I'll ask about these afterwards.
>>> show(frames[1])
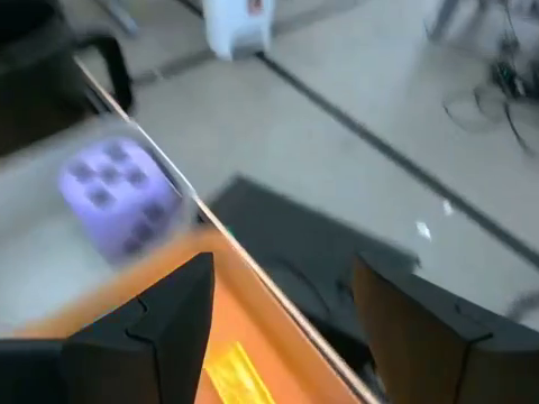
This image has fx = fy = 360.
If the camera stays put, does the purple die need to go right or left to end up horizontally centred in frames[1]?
right

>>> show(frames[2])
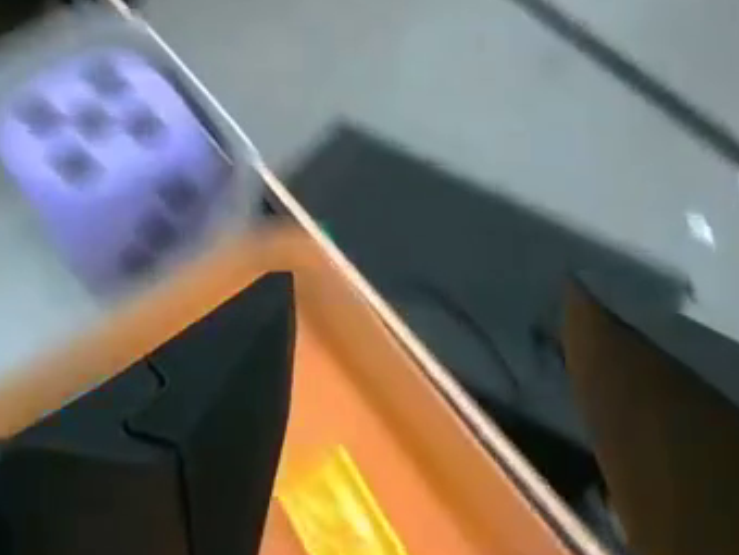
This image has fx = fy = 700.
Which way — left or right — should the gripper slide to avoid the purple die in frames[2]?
right

